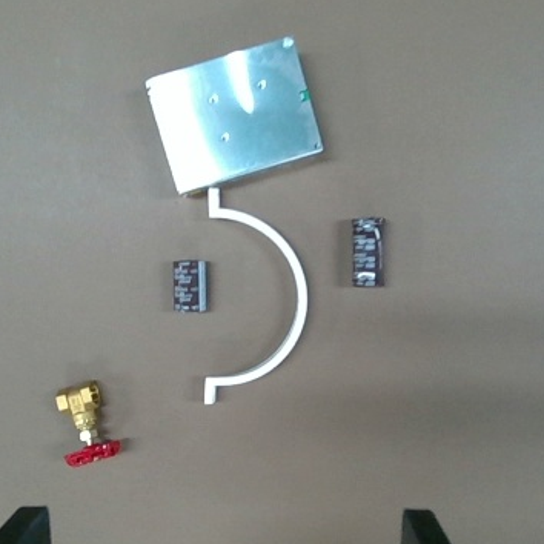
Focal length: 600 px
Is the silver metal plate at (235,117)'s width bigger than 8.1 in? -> no
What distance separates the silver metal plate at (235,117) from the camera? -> Roughly 505 mm from the viewpoint.
